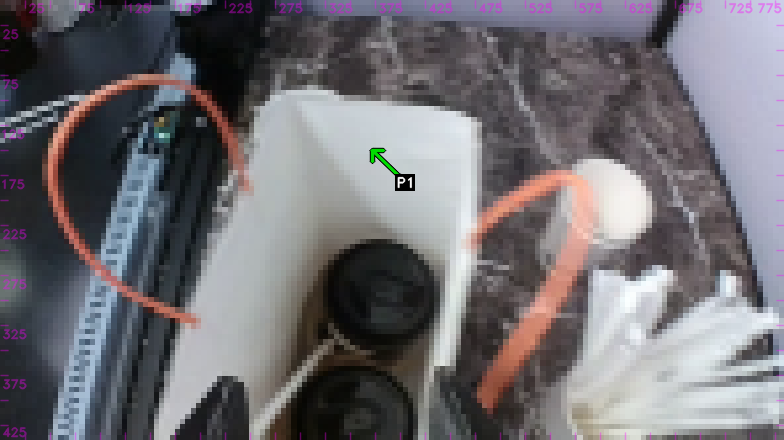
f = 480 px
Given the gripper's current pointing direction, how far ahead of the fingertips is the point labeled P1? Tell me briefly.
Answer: 20.4 centimetres from the fingertips.
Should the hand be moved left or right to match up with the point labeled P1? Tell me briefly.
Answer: The point labeled P1? right.
